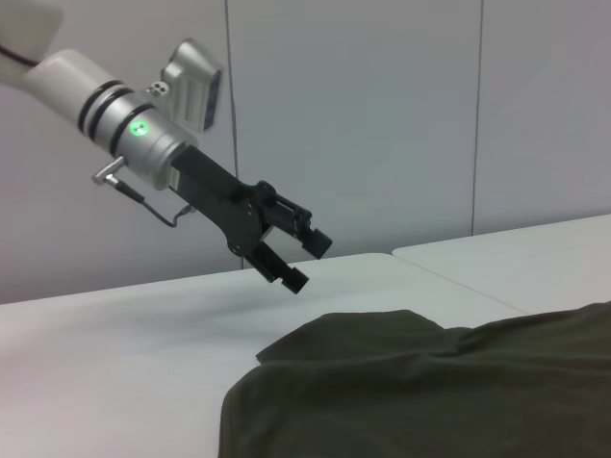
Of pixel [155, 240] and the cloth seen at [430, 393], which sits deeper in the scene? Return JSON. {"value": "pixel [155, 240]"}
